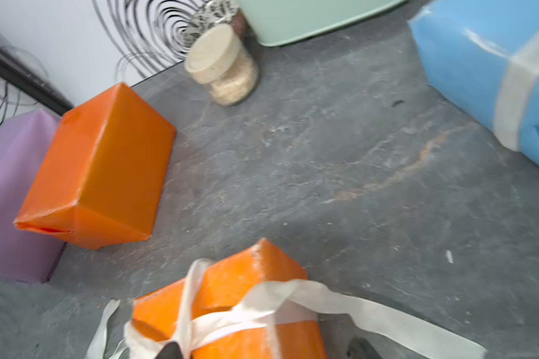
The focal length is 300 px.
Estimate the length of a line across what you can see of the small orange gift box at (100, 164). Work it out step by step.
Real span: about 16.3 cm
Edges: (48, 150), (163, 182)
Apparent span = sqrt((163 - 48)^2 + (182 - 150)^2) = 119 px
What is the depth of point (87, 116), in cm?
41.4
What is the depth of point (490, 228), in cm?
21.6
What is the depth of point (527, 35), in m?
0.18
